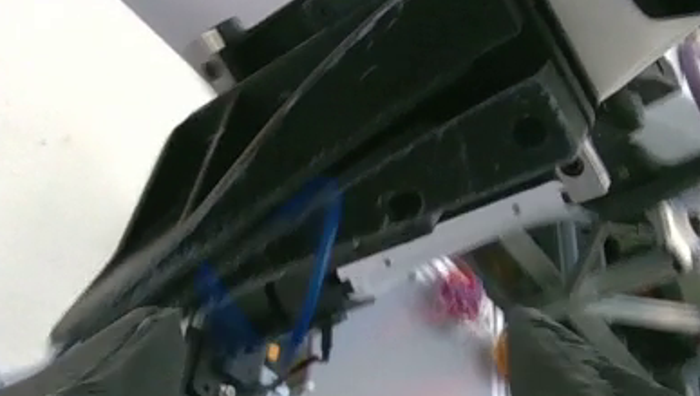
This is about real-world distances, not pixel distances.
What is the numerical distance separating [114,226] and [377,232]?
50.6 cm

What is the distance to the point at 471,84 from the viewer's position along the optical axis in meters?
0.177

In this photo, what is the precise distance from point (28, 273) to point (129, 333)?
48.2 cm

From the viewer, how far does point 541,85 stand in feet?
0.556

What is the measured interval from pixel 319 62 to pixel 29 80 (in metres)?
0.512

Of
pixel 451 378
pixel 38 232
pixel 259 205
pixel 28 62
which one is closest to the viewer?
pixel 259 205

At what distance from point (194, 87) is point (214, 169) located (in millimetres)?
637

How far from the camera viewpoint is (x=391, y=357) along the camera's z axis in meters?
0.902

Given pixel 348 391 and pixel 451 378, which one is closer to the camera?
pixel 348 391

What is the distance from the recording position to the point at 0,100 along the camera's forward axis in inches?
23.84

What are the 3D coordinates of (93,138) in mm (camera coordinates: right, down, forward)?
(-218, -50, 667)

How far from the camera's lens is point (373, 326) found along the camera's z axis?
2.938ft

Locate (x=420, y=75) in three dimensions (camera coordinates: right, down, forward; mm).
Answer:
(15, -26, 172)

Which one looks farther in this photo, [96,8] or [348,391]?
[348,391]

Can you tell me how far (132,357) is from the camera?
4.60 inches

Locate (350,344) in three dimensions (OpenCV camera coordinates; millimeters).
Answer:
(0, 159, 846)

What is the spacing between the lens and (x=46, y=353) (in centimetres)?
54.4

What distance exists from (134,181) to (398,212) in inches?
21.34

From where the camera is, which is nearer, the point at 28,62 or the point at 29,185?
the point at 29,185

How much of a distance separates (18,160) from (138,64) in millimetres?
191

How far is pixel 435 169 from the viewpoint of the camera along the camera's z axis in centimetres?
17.7

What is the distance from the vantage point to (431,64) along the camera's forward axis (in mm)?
171

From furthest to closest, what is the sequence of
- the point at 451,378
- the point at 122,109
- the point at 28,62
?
the point at 451,378 > the point at 122,109 > the point at 28,62
